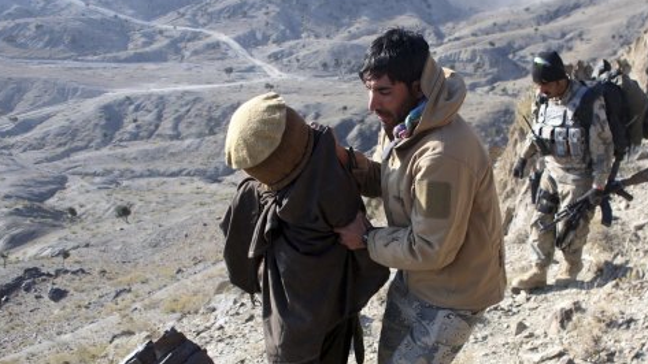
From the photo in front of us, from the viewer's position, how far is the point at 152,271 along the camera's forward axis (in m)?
21.4

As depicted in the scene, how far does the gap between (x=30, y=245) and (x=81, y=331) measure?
19.5 m

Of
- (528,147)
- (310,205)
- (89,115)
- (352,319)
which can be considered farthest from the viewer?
(89,115)

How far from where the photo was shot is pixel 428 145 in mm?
2133

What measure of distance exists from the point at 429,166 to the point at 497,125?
4252 cm

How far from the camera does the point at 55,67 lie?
7968 cm

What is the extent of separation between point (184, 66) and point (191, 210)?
51151 millimetres

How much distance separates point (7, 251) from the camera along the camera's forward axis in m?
30.2

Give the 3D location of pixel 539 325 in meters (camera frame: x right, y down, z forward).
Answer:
(1.72, 1.14, 4.61)

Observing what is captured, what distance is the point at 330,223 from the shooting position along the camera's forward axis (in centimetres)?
221

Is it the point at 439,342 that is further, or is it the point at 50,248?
the point at 50,248

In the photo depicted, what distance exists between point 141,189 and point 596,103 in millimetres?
42824

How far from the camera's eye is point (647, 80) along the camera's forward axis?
11.7 meters

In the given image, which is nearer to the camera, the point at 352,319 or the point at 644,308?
the point at 352,319

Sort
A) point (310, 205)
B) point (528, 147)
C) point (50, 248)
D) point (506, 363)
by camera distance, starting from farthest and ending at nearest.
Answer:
point (50, 248), point (528, 147), point (506, 363), point (310, 205)

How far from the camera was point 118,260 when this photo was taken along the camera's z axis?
85.4 feet

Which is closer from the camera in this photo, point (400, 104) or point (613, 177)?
point (400, 104)

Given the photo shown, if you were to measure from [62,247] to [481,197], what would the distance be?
29.6 metres

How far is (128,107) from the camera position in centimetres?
6345

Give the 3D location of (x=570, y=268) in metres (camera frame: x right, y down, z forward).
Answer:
(2.21, 0.78, 5.16)

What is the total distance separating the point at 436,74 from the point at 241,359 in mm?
4391

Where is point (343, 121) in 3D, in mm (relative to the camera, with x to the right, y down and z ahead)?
(1692, -5272, 51219)

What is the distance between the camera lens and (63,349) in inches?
457
